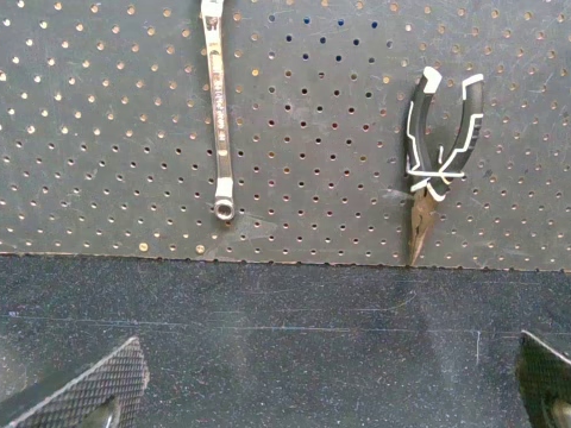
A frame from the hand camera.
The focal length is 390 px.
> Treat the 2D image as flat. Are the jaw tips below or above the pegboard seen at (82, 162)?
below
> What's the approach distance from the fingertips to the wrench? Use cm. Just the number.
22.4
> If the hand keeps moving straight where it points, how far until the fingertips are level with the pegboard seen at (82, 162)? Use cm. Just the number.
22.5
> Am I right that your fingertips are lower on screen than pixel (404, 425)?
no
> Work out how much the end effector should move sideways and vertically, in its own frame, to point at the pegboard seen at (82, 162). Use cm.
21.7 to the left, 3.0 down
